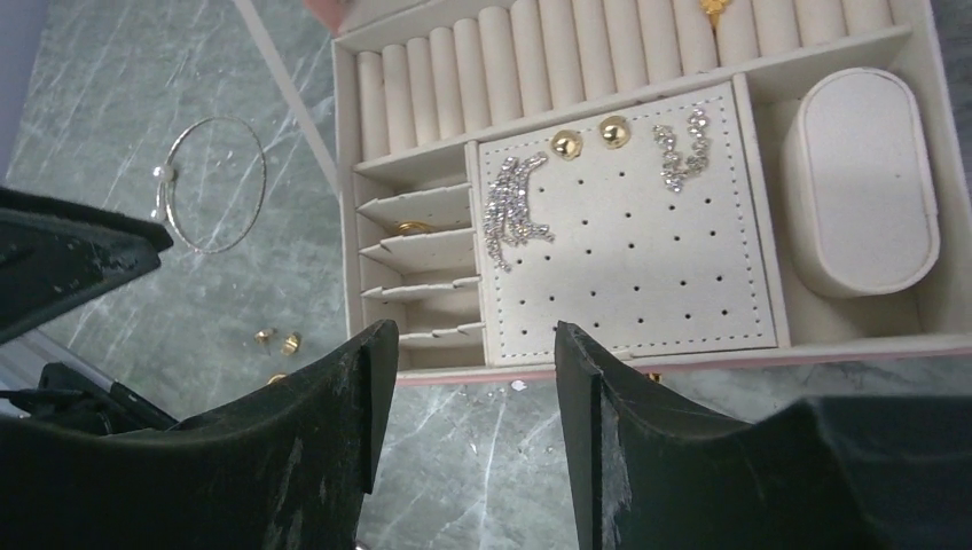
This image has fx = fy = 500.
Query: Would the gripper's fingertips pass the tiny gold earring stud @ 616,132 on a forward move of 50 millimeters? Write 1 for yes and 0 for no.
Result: 0
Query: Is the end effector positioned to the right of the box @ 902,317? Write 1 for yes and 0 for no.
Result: 0
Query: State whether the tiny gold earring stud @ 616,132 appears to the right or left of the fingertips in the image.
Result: Right
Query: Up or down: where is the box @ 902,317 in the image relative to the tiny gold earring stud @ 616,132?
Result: Down
